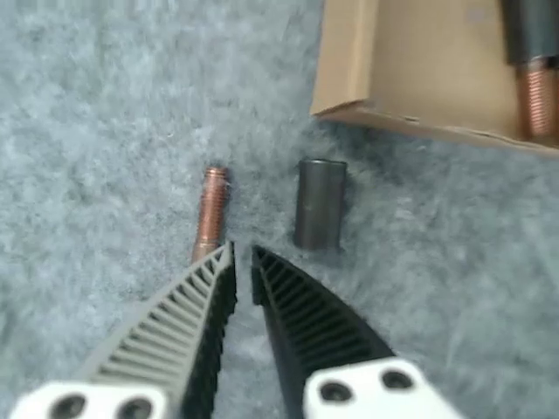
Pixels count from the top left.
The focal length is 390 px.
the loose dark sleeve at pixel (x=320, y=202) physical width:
19 mm
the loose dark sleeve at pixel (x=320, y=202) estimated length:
34 mm
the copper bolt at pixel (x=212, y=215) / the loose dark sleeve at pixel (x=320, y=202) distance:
41 mm
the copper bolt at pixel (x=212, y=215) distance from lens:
150 mm
